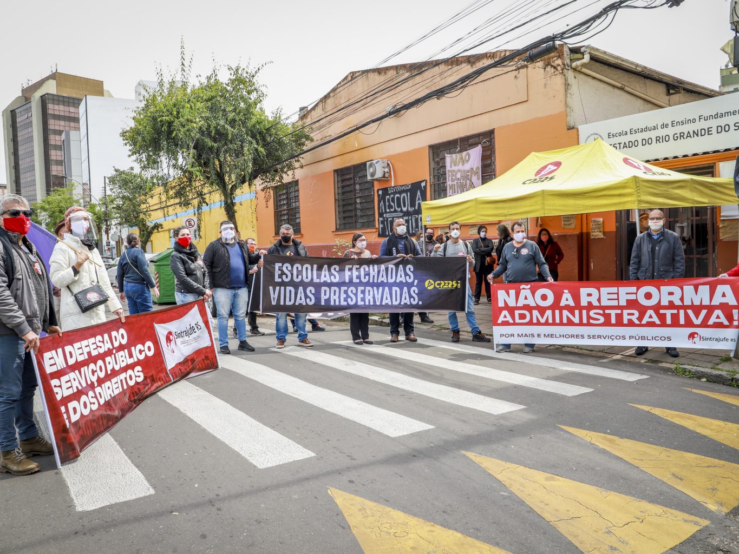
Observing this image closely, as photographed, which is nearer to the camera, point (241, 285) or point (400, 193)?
point (241, 285)

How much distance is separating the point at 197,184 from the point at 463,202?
14.8 metres

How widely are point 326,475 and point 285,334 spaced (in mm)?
5236

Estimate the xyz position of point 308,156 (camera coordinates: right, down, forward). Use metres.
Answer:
(-2.39, -4.71, 21.48)

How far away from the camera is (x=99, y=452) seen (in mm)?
4477

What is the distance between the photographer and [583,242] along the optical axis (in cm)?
1268

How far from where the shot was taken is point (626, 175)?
27.6 ft

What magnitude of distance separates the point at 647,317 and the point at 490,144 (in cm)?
828

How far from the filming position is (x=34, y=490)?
3834 mm

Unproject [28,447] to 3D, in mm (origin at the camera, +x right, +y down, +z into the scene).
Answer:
(-2757, 1377, 4468)

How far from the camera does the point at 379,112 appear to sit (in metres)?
18.1

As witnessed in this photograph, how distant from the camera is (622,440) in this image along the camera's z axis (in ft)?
14.6

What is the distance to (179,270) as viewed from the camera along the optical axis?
26.0 feet

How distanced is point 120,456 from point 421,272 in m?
5.95

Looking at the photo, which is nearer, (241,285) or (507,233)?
(241,285)

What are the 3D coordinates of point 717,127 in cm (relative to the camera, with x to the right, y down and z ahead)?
(668, -288, 1046)

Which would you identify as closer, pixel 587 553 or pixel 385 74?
pixel 587 553

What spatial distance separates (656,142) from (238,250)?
884 cm

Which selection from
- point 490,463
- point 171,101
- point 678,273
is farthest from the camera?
point 171,101

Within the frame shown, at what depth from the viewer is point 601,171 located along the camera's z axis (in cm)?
898

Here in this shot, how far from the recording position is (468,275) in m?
9.22

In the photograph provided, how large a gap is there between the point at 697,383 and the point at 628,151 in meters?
7.09

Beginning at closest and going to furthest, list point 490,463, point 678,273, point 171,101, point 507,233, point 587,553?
1. point 587,553
2. point 490,463
3. point 678,273
4. point 507,233
5. point 171,101
